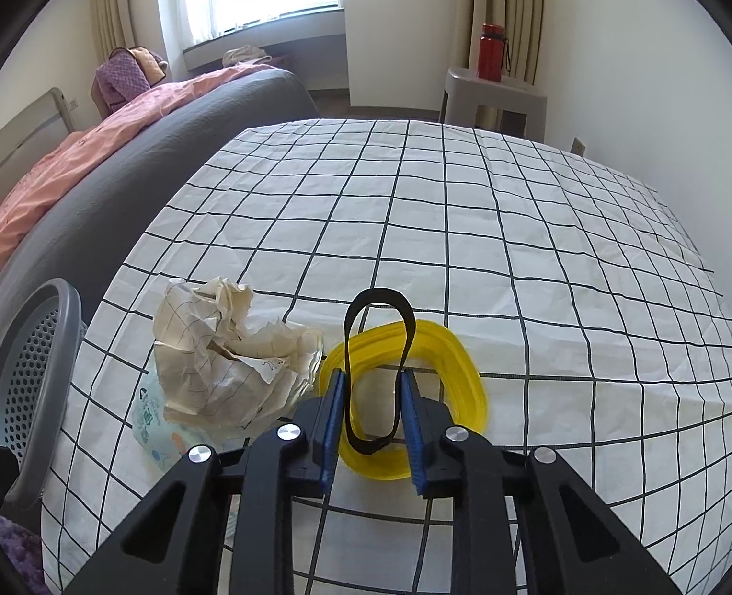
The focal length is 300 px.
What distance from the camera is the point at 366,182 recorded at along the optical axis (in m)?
0.263

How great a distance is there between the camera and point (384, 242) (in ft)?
0.684

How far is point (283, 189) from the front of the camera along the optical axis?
0.265 metres

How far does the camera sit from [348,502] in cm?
11.0

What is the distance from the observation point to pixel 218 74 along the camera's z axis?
0.622 metres

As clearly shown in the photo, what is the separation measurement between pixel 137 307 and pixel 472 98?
2.687 ft

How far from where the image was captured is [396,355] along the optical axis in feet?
0.466

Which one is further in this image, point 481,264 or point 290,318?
point 481,264

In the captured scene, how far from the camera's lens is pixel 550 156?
317 mm

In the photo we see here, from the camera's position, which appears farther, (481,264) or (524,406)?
(481,264)

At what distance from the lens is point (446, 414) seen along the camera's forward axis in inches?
3.46

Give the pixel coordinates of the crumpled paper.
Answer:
(228, 351)

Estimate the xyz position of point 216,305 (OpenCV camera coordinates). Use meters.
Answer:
(-0.061, 0.003, 0.109)

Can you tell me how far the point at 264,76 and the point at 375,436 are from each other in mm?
1007

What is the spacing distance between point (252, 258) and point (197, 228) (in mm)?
80

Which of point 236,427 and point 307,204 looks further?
point 307,204

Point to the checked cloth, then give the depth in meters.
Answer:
(516, 221), 0.222 meters

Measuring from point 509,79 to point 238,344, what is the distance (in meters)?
1.010

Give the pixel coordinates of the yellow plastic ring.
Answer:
(461, 366)

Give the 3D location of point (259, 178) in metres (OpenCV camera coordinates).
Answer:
(-0.114, -0.127, 0.281)
